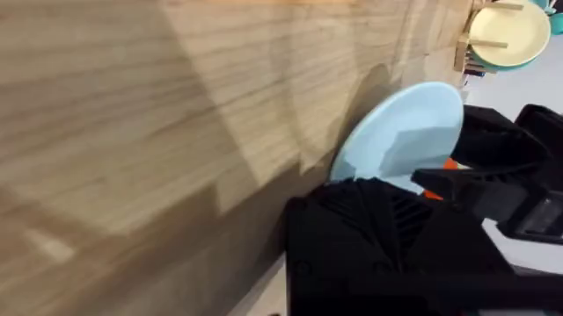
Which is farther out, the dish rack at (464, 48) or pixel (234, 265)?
The dish rack at (464, 48).

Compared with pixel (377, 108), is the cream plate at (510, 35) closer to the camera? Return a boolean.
False

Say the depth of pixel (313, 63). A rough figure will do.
130 millimetres.

